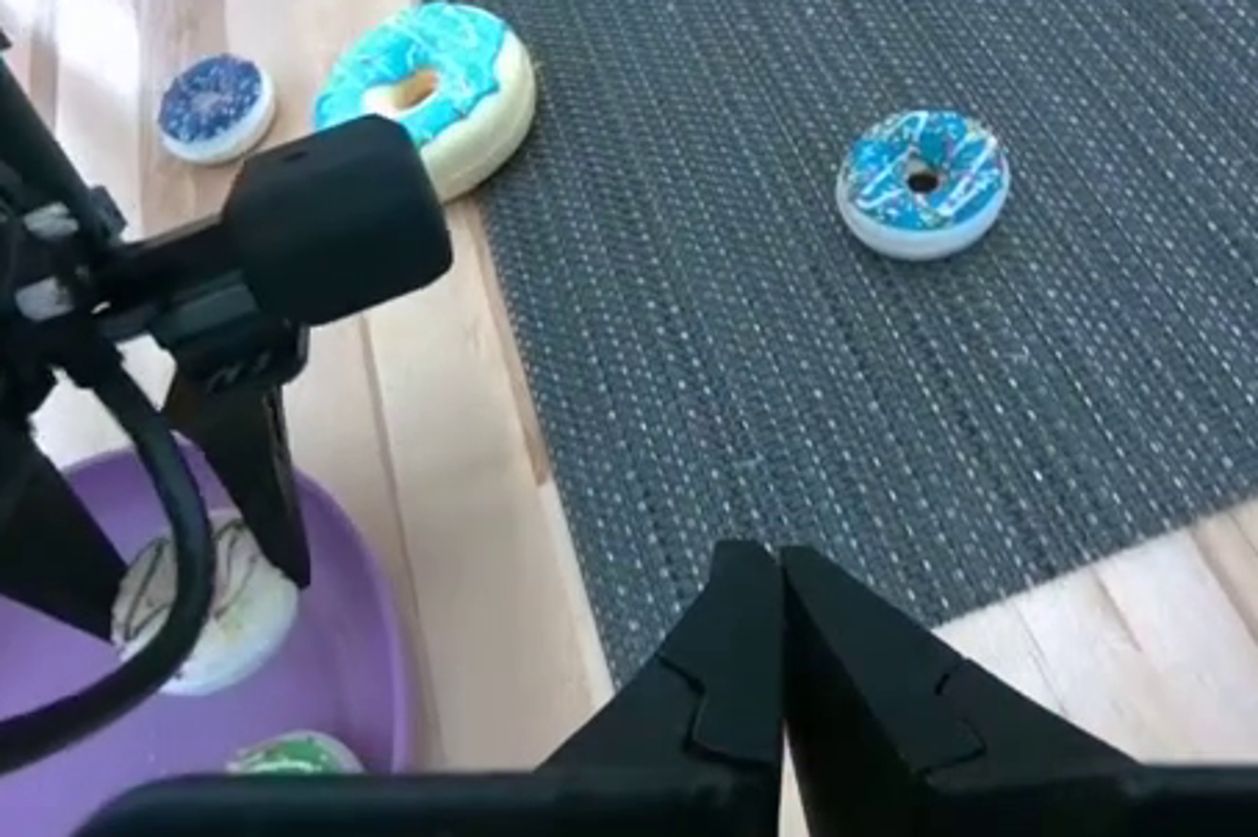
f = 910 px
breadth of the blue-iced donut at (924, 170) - 4.7 cm.
